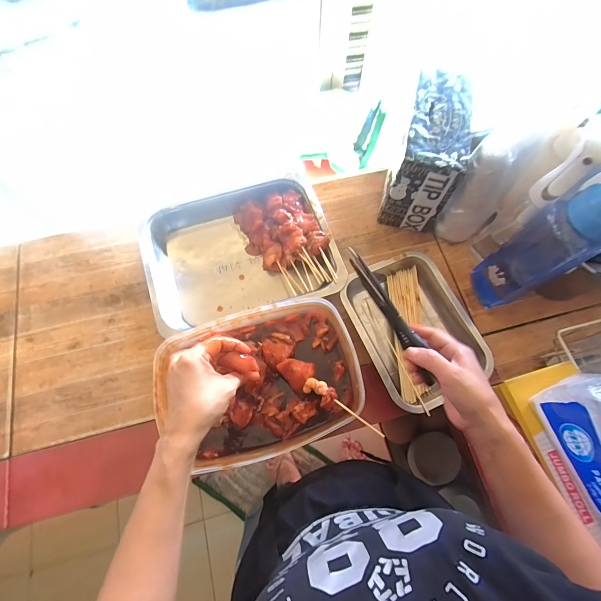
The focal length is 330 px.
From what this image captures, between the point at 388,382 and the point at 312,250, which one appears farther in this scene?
the point at 312,250

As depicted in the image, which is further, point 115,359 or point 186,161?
point 186,161

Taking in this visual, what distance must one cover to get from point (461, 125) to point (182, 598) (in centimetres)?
154.1

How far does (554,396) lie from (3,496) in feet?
2.59

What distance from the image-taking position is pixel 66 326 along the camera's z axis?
586 millimetres

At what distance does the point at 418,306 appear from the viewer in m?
0.59

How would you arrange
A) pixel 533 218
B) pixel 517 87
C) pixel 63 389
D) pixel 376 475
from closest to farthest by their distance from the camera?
pixel 376 475
pixel 533 218
pixel 63 389
pixel 517 87

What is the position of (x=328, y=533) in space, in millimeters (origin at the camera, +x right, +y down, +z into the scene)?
(26, 214, 297)

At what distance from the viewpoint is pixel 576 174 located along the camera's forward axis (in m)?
0.40

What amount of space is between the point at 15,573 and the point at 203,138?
65.87 inches

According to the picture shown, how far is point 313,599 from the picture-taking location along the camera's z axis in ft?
0.67

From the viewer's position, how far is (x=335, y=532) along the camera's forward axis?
0.29 m

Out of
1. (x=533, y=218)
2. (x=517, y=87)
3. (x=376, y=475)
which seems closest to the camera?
(x=376, y=475)

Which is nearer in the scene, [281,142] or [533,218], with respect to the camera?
[533,218]

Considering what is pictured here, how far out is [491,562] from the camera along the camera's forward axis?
204 mm

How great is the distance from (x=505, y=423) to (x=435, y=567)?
18.3 cm

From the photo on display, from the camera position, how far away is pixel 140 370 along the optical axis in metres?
0.56

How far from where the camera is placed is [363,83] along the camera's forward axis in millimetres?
1230

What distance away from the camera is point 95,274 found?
623mm

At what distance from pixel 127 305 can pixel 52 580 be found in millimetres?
1200

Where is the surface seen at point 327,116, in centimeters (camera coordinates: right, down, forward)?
(9.5, -65.8, 117.4)

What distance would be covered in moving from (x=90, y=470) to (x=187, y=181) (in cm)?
109.6

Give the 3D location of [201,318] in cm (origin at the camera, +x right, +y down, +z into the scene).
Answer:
(-17.6, 3.3, 58.7)
